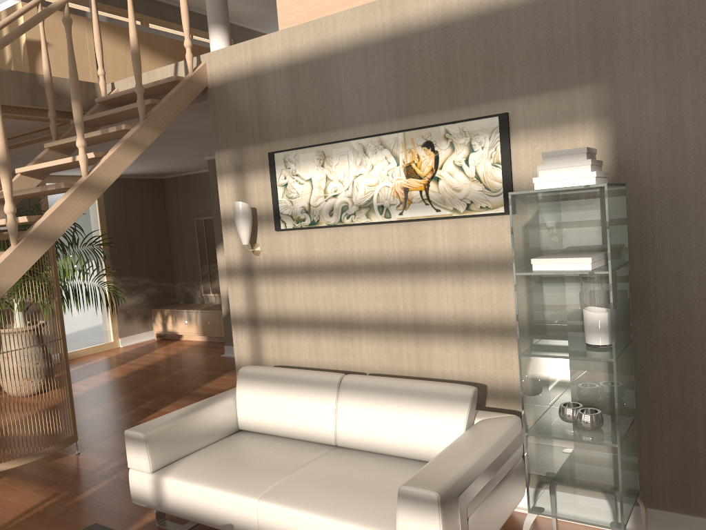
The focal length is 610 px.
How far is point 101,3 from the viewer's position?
8519 mm

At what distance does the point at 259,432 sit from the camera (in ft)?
11.2

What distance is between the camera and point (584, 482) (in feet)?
8.76

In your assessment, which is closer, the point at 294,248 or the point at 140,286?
the point at 294,248

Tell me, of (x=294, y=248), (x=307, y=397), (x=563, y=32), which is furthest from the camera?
(x=294, y=248)

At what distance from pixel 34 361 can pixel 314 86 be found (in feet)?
14.6

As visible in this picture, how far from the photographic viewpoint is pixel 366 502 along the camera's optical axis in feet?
8.16

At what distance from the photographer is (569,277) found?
2.61m

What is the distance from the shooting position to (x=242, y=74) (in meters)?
3.86

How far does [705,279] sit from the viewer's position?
2.58 m

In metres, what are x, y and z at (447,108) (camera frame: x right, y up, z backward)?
(0.48, 0.80, -3.13)

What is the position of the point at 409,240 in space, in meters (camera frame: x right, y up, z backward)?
(0.31, 0.13, -3.33)

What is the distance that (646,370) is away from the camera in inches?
108

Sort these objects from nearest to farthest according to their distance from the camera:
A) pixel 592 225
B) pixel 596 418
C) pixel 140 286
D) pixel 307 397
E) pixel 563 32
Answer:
1. pixel 596 418
2. pixel 592 225
3. pixel 563 32
4. pixel 307 397
5. pixel 140 286

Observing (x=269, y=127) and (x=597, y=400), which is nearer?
(x=597, y=400)

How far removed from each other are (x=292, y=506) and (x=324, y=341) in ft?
4.30

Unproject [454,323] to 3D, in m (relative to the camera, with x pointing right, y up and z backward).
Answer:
(0.54, -0.31, -3.24)

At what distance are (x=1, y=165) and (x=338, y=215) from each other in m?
1.74

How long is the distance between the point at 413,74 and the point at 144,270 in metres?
6.79

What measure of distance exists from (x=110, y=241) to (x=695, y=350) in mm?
7685

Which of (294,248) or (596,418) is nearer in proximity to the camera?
(596,418)

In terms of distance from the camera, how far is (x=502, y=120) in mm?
2959

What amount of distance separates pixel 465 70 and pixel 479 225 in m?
0.78
